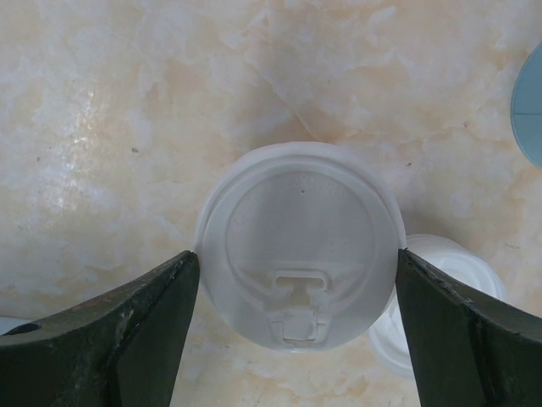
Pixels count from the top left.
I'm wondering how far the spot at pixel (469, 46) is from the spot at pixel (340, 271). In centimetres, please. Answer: Around 18.8 centimetres, point to point.
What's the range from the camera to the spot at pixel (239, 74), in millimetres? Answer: The spot at pixel (239, 74) sits about 240 millimetres away.
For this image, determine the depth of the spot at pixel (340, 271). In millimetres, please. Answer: It's roughly 144 millimetres from the lens.
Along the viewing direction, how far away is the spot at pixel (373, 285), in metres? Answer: Close to 0.144 metres.
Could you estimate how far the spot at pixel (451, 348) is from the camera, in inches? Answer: Roughly 3.5 inches.
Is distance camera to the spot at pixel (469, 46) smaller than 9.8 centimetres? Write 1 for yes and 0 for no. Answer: 0
